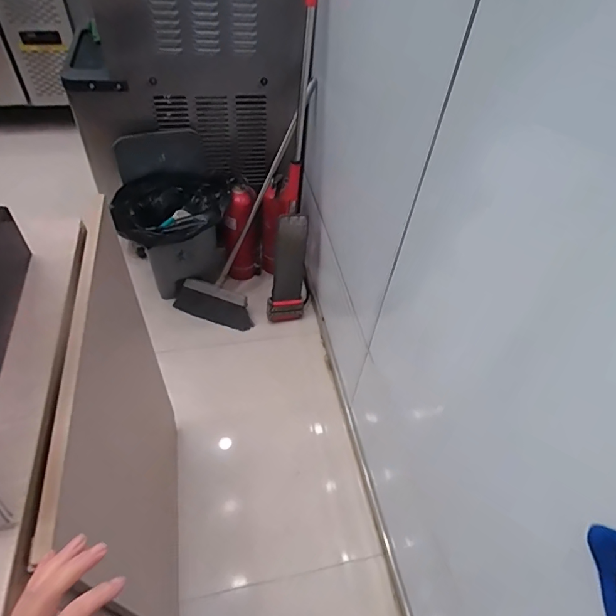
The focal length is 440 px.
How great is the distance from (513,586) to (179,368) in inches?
45.37

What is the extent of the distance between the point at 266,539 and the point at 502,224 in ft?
3.427

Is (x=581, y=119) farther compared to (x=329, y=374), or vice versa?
(x=329, y=374)

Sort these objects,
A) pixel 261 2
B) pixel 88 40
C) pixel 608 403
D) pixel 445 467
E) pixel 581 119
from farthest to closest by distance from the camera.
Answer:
pixel 88 40
pixel 261 2
pixel 445 467
pixel 608 403
pixel 581 119

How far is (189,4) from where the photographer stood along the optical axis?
123.3 cm

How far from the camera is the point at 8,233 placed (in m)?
0.662

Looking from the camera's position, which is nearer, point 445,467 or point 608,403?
point 608,403

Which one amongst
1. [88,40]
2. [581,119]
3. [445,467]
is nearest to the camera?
[581,119]

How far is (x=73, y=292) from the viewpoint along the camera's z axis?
0.627 meters

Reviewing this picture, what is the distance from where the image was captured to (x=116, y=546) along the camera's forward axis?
1035mm

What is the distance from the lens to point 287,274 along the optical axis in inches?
63.09

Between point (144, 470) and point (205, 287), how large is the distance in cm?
71.5

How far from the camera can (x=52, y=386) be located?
534 millimetres

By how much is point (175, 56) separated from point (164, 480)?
123.6 cm

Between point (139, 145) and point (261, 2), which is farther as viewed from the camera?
point (139, 145)

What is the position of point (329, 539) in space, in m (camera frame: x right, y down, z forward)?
(0.059, 0.650, 1.244)

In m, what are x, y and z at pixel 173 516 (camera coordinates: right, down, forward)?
(-0.363, 0.563, 1.196)

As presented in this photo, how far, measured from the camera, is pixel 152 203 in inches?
60.70

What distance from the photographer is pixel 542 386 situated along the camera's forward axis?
38.71 inches

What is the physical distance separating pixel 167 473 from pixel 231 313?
24.05 inches

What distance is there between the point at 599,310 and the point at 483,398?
0.329 m

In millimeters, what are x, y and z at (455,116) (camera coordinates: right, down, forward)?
(241, -313, 727)

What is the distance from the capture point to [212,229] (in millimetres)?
1576
